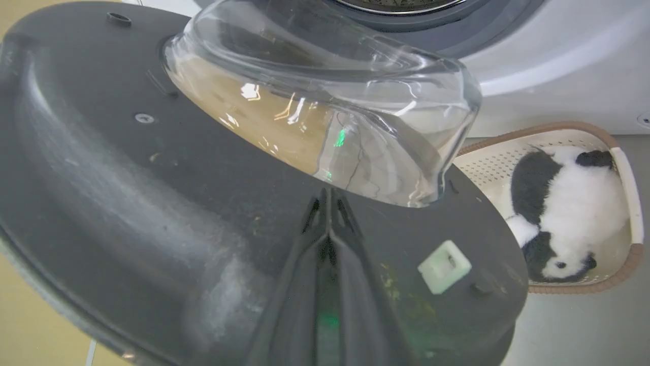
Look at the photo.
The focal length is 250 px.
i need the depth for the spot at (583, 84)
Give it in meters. Around 0.286 meters
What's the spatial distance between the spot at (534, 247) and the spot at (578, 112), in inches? Around 8.2 inches
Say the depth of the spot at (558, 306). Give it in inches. Around 16.0 inches
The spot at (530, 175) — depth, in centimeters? Around 36.8 centimeters
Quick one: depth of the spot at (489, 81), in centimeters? Around 34.4 centimeters
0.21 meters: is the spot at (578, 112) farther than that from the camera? Yes
